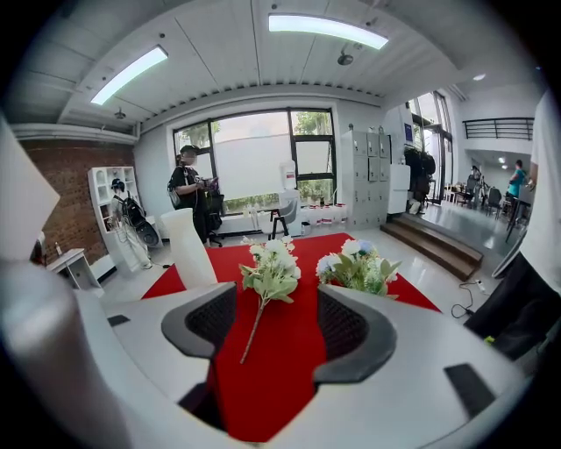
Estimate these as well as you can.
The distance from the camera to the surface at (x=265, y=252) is 0.360 meters.
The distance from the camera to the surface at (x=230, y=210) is 3.057 meters.
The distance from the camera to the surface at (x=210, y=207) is 2.349 meters.
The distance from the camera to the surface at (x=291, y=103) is 2.146 meters.
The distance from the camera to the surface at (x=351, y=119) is 2.131 meters.
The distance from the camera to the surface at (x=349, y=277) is 0.240 meters.
